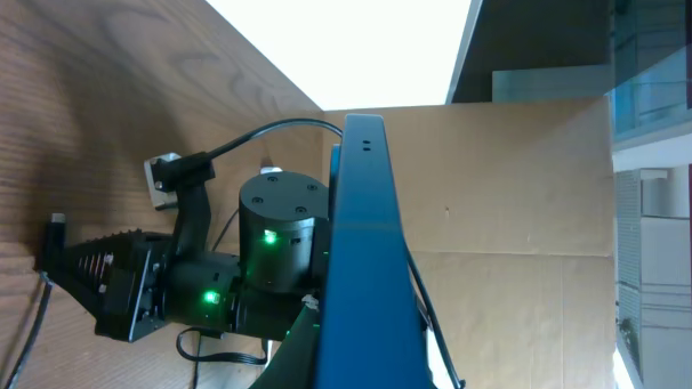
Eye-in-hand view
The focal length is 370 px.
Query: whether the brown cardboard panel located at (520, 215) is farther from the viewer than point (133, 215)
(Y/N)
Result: Y
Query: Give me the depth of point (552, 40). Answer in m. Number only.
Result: 0.808
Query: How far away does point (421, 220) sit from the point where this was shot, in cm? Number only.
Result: 104.0
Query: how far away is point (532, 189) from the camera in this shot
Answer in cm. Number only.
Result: 97.1
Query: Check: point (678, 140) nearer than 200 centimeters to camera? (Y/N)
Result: N
